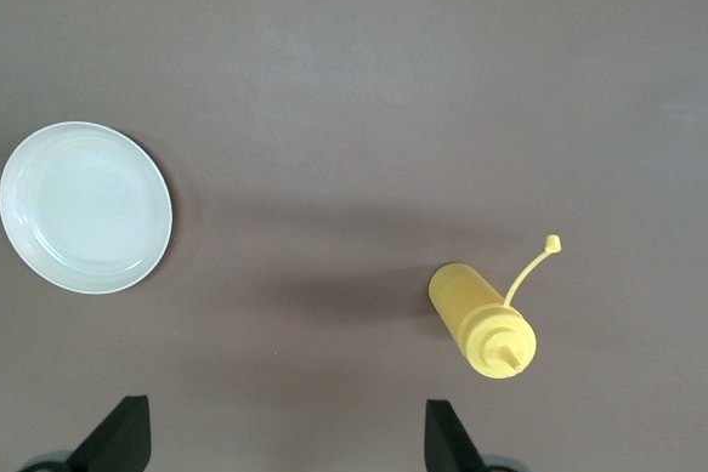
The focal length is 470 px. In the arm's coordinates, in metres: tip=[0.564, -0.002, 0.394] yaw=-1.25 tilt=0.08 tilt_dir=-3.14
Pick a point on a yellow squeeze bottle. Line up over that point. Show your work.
Yellow squeeze bottle: at (493, 335)
Going straight down, the gripper lands at: (318, 224)
Error right in the image ≈ 0.127 m
Error up in the image ≈ -0.039 m
Image right, in the arm's axes = (cos(yaw), sin(yaw)) = (cos(-1.25), sin(-1.25)) = (0.315, -0.949)
Image up, in the arm's axes = (-sin(yaw), cos(yaw)) = (0.949, 0.315)
Move = error right * image right + error up * image up = 0.127 * (0.315, -0.949) + (-0.039) * (0.949, 0.315) = (0.003, -0.133) m
Goal = tip + move = (0.564, -0.002) + (0.003, -0.133) = (0.567, -0.135) m
Distance to move = sqrt(0.003^2 + (-0.133)^2) = 0.133 m
Lined up before moving (within 0.02 m)? 0.133 >= 0.02, so no
